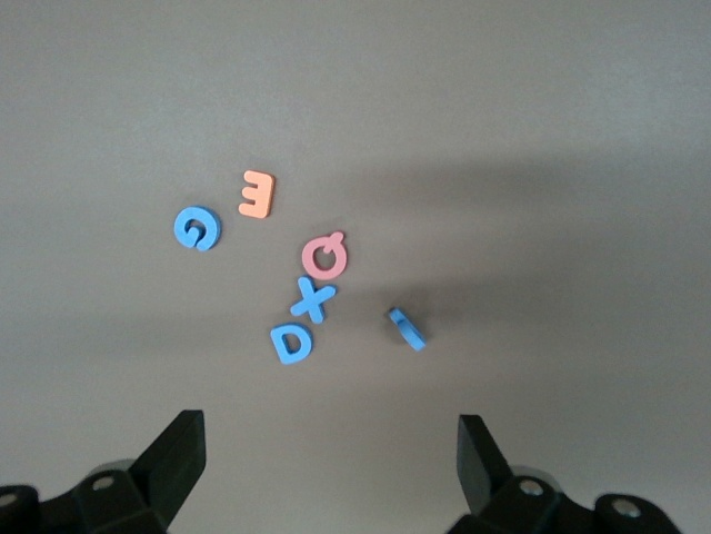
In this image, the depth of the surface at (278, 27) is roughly 28.5 centimeters.
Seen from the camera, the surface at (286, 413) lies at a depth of 36.1 centimeters.
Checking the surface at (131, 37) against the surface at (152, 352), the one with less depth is the surface at (131, 37).
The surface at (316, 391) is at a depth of 35.5 centimeters.
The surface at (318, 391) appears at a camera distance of 35.5 centimeters.
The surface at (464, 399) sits 35.4 centimeters from the camera.
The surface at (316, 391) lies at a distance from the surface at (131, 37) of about 29.0 centimeters.
